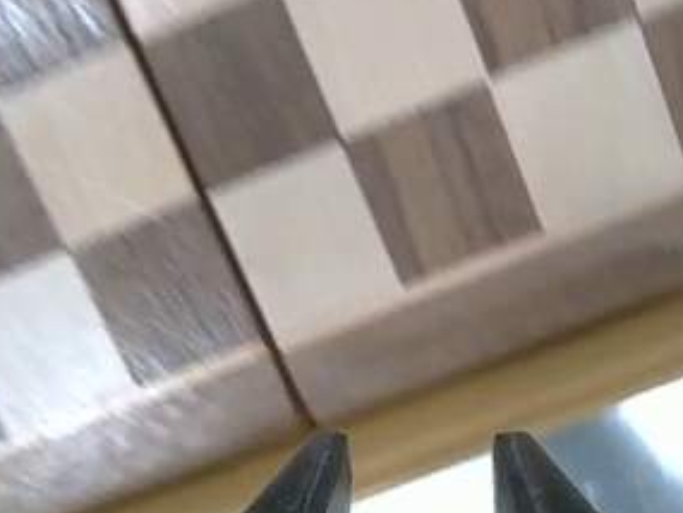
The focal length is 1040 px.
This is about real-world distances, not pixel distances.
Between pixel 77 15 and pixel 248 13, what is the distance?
31mm

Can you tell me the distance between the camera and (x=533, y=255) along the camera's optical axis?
202 millimetres

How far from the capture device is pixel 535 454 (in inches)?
5.01

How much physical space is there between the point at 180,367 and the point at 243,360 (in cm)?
1.3

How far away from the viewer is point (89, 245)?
0.208m

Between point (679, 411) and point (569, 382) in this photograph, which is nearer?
point (569, 382)

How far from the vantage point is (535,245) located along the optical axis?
0.662 ft

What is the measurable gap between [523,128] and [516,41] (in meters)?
0.016

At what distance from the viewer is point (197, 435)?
21.4 cm

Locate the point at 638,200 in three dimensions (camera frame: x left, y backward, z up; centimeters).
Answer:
(-5.8, -19.9, 1.1)

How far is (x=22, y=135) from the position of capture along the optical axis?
0.205m

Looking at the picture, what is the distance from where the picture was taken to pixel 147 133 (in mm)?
203

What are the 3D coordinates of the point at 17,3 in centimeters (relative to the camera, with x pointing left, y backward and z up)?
(5.9, -20.1, 4.6)

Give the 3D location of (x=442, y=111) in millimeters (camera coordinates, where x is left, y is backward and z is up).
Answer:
(-19, -198, 27)

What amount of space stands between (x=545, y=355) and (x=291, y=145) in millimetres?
64

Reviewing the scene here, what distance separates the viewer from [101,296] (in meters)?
0.210

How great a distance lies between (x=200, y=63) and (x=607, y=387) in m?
0.095

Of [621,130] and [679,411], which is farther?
[679,411]

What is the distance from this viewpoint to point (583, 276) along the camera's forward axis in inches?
7.96

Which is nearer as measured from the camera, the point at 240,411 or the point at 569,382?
the point at 569,382
